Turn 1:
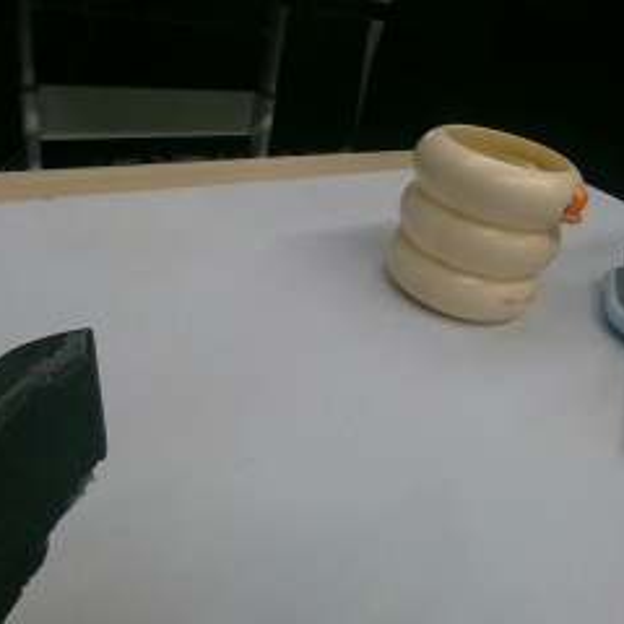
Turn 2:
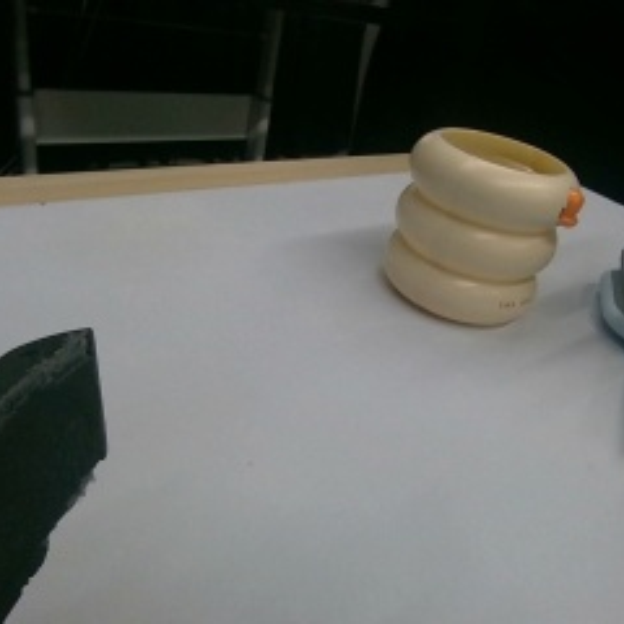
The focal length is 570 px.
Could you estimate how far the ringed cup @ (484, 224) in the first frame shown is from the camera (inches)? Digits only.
12.5
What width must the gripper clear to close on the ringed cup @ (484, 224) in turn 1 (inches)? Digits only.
3.7
